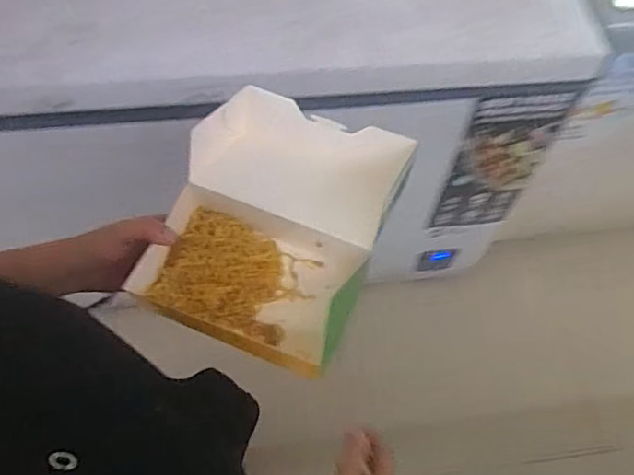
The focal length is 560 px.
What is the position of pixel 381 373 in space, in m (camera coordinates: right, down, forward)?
(0.185, 0.388, 1.586)

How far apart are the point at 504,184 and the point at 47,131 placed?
33.82 inches

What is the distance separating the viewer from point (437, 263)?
4.867 ft

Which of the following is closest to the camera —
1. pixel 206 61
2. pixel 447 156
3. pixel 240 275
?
pixel 240 275

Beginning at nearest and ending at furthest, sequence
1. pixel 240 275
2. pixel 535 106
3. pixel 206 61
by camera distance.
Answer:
pixel 240 275
pixel 206 61
pixel 535 106

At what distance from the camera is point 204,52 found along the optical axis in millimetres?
826

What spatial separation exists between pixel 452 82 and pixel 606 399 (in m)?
1.105

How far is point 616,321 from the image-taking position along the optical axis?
1609 millimetres

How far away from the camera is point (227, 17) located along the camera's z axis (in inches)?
34.38

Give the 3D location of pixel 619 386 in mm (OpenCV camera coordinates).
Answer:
(834, 410, 1532)

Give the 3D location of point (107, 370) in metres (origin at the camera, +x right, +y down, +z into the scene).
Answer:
(-0.291, 0.185, 0.771)

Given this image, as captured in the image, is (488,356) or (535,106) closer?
(535,106)

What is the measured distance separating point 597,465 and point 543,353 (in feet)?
1.032

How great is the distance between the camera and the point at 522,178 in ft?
3.769

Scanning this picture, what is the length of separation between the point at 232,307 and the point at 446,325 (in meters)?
1.262

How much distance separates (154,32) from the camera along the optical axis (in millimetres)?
864

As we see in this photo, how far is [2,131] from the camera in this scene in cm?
84.3

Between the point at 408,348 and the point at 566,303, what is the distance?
1.605ft

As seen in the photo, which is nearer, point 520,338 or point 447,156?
point 447,156

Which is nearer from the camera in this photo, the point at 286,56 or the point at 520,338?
the point at 286,56

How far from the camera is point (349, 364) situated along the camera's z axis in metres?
1.601

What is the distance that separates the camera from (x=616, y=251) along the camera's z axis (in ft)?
5.457

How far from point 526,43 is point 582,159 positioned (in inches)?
20.13
